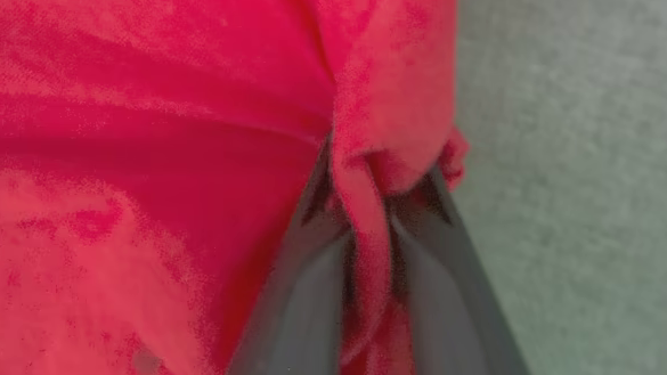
<question>Tell me the distance between the surface at 545,111 and the surface at 48,333.</question>
<answer>0.103 m.</answer>
<question>Along the viewing direction, how far away is the surface at 64,253?</question>
<answer>0.110 m.</answer>
<question>Checking: how far is the surface at 522,218 from my camera right now?</question>
<answer>0.101 m.</answer>
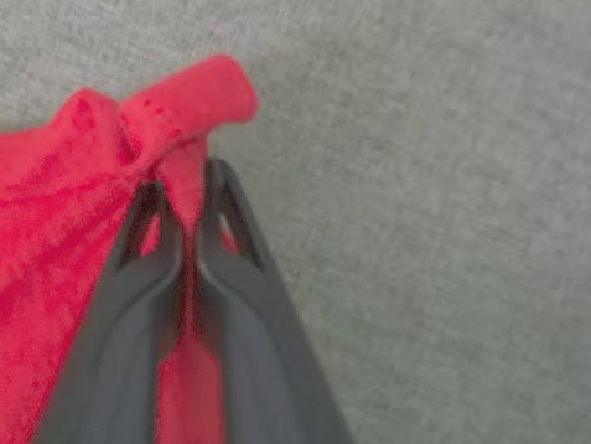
<question>Tell me the distance between the surface at 403,112 and the surface at 331,264.</question>
<answer>0.038 m.</answer>
<question>Along the viewing direction, how far away is the surface at 516,428?</question>
<answer>0.154 m.</answer>
<question>Checking: how far is the surface at 403,112 from my camera right now?</question>
<answer>0.144 m.</answer>
